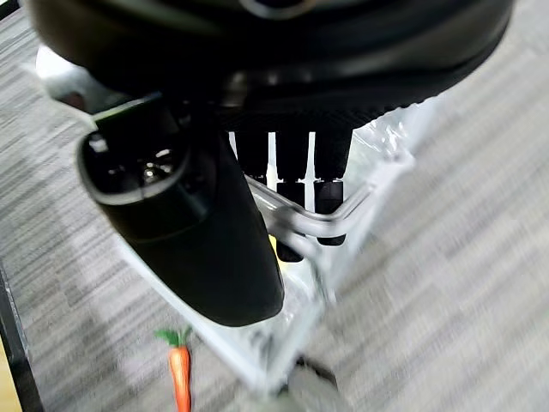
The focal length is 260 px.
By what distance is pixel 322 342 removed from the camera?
1.797 ft

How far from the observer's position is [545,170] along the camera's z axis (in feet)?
1.965

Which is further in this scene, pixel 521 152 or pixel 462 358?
pixel 521 152

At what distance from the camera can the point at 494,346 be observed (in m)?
0.500

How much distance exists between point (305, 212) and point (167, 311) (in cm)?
62.2

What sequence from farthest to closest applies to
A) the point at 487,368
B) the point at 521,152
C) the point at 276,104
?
the point at 521,152, the point at 487,368, the point at 276,104

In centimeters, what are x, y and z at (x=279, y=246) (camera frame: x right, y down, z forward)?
(0.3, 1.5, 11.9)

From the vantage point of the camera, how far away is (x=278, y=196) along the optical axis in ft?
0.385

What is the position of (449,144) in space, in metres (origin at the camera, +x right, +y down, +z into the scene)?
(0.444, -0.173, 0.656)

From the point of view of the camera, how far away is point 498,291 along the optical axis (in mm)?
530

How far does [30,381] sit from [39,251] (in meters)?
0.329

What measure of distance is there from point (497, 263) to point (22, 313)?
1149 millimetres

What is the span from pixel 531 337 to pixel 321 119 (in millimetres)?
698

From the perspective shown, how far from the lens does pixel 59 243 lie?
727 mm

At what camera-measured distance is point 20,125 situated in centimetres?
90.6

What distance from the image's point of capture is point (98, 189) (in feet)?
0.169

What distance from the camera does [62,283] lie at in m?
0.683

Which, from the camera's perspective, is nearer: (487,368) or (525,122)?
(487,368)

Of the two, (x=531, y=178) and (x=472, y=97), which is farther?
(x=472, y=97)

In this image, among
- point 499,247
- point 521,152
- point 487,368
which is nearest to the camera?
point 487,368

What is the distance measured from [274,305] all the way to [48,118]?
118.5cm

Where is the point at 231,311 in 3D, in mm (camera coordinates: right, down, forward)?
(-13, 29, 76)

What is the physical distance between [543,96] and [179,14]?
3.247 ft
